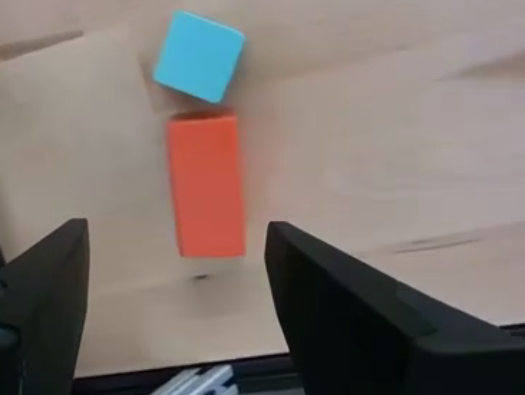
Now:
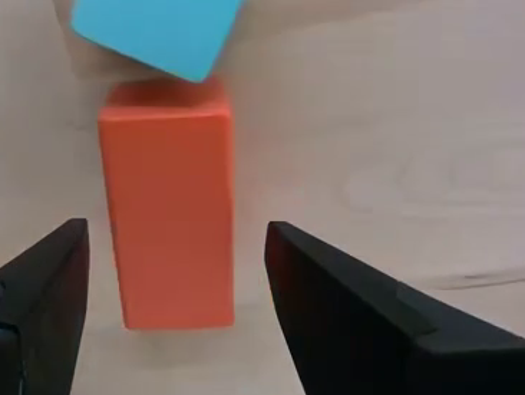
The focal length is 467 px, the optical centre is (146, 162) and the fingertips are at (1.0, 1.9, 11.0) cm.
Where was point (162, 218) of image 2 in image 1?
[200, 185]
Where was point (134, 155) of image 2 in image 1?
[184, 146]
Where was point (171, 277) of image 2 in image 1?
[206, 223]
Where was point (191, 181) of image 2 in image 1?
[216, 161]
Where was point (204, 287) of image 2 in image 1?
[226, 230]
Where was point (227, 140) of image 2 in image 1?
[234, 135]
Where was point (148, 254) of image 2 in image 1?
[193, 208]
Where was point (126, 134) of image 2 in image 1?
[180, 133]
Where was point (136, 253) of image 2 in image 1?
[186, 207]
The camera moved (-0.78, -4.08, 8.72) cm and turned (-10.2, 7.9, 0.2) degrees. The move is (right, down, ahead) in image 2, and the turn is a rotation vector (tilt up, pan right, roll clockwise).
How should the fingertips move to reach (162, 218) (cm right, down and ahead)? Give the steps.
Same point in image 1: (200, 185)
Lens distortion: small
With the camera's turn undone = (200, 185) rotated by (10.2, -7.9, -0.2) degrees = (135, 101)
Shift in y = 101 - 218 = -117 px
Pixels from centre = 101 - 162 = -61 px
Depth = (focal length × move down - pixels from centre × move ahead) / shift = (467 × (-4.08) - (-61) × 8.72) / (-117) = (-1905.36 - (-531.92)) / (-117) = -1373.44 / (-117) = 11.7 cm
Right of the camera = (x - centre x) × depth / focal length = (162 - 146) × 11.7 / 467 = 0.4 cm
Down from the camera = (y - centre y) × depth / focal length = (218 - 162) × 11.7 / 467 = 1.4 cm
From the fingertips = (right, down, depth) - fingertips = (0.4, 1.4, 11.7) - (1.0, 1.9, 11.0) = (-0.6, -0.5, 0.7) cm
Between the fingers? maybe
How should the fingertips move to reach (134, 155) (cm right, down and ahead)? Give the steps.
Same point in image 1: (184, 146)
Lens distortion: small
With the camera's turn undone = (184, 146) rotated by (10.2, -7.9, -0.2) degrees = (119, 61)
Shift in y = 61 - 155 = -94 px
Pixels from centre = 61 - 162 = -101 px
Depth = (focal length × move down - pixels from centre × move ahead) / shift = (467 × (-4.08) - (-101) × 8.72) / (-94) = (-1905.36 - (-880.72)) / (-94) = -1024.64 / (-94) = 10.9 cm
Right of the camera = (x - centre x) × depth / focal length = (134 - 146) × 10.9 / 467 = -0.3 cm
Down from the camera = (y - centre y) × depth / focal length = (155 - 162) × 10.9 / 467 = -0.2 cm
From the fingertips = (right, down, depth) - fingertips = (-0.3, -0.2, 10.9) - (1.0, 1.9, 11.0) = (-1.3, -2.1, -0.1) cm
Between the fingers? no
